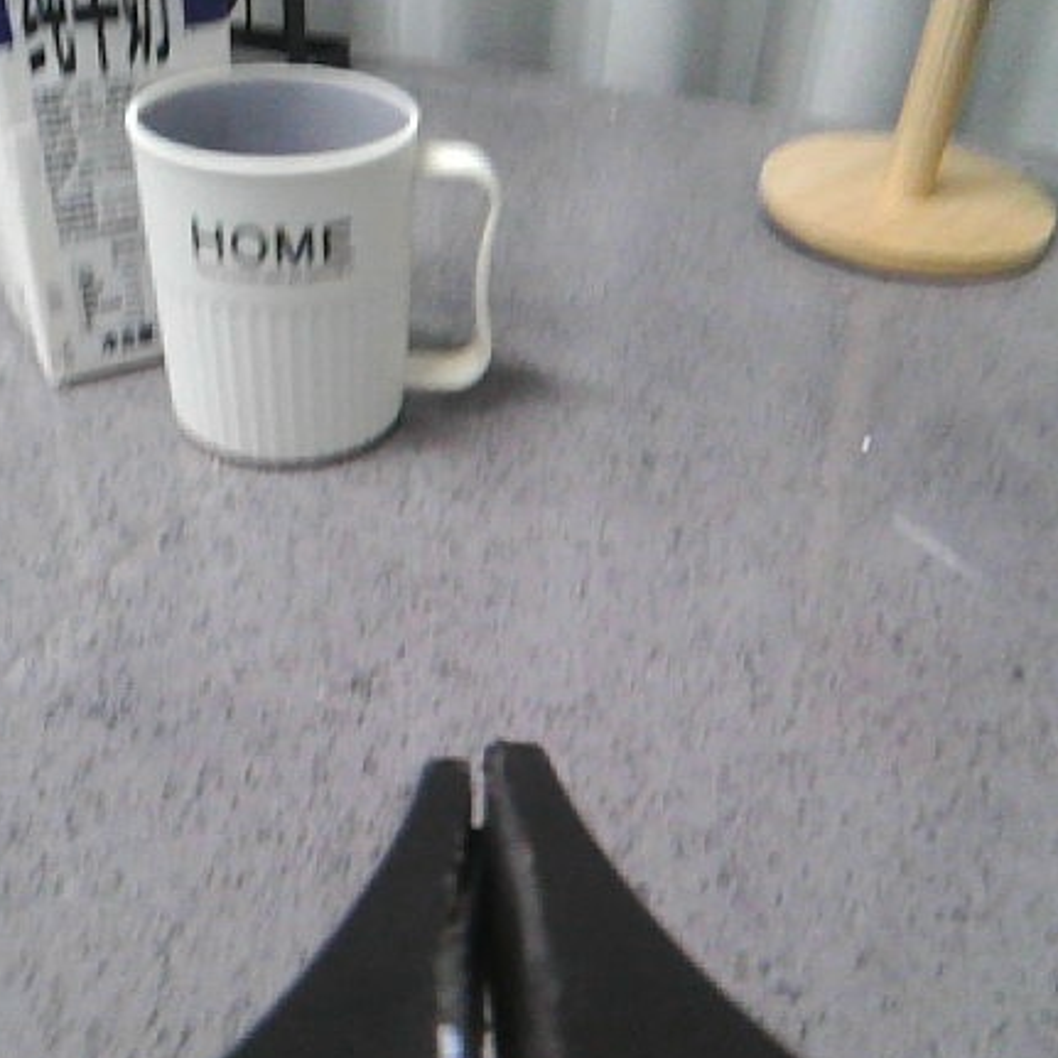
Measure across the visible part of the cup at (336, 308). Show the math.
Real span ~ 11.2 cm
Opposite edges: (296, 65), (359, 447)
Span in the image = sqrt((359 - 296)**2 + (447 - 65)**2) = 387 px
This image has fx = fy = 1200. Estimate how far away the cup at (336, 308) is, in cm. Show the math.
Distance from the camera = focal length * real span / span in the image = 1200 * 11.2 / 387 = 34.7 cm
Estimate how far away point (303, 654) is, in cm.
29.9
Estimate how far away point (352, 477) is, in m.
0.363
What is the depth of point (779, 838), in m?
0.256
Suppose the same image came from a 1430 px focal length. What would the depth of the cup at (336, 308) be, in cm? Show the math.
Distance from the camera = focal length * real span / span in the image = 1430 * 11.2 / 387 = 41.4 cm
